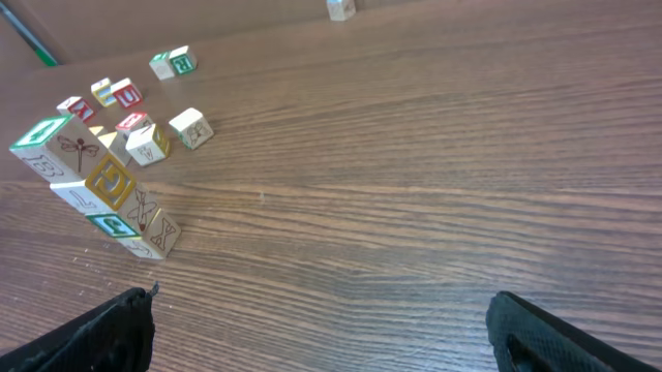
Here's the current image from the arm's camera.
Distance and direction, both horizontal and vertical, from the gripper's aim to the number block @ 58,148? Answer in cm. Number only. Use signs: + is right and down.
=> [-15.8, -1.0]
I need to know whether the plain wooden cube @ 189,124 is less than 70 centimeters from the hand's fingertips.
=> yes
tcp to the number block @ 58,148 along the approach axis, how far
Answer in cm. Number only.
=> 11.2
